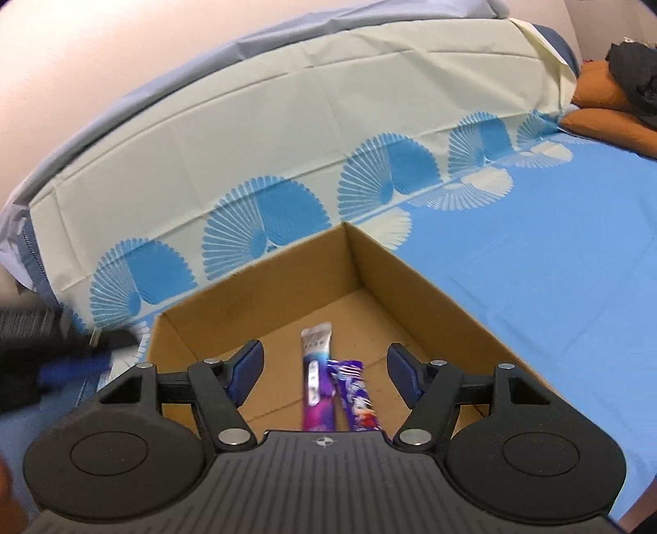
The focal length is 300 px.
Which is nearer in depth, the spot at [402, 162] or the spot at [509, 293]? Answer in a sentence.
Of the spot at [402, 162] and the spot at [509, 293], the camera is closer to the spot at [509, 293].
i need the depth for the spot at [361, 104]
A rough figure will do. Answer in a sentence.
In this image, the depth of the spot at [361, 104] is roughly 23 in.
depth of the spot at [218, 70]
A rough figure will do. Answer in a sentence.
The spot at [218, 70] lies at roughly 21 in from the camera.
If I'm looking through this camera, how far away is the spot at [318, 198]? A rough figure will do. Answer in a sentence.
The camera sees the spot at [318, 198] at a depth of 25 in.
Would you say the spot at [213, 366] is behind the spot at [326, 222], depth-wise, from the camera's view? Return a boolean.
False
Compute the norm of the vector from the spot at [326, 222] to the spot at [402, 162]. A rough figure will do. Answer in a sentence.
The segment joining the spot at [326, 222] and the spot at [402, 162] has a length of 9 in.
